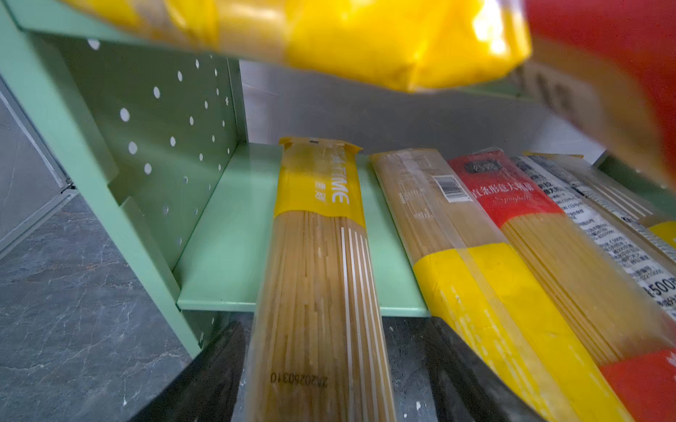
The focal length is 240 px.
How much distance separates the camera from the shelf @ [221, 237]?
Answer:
0.197 metres
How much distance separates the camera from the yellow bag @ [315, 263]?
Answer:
0.154 metres
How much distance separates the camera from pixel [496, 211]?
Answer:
0.230 metres
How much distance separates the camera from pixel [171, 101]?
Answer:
0.152 metres
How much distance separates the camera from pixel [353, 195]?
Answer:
0.213 metres
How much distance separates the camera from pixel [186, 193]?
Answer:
0.180 metres
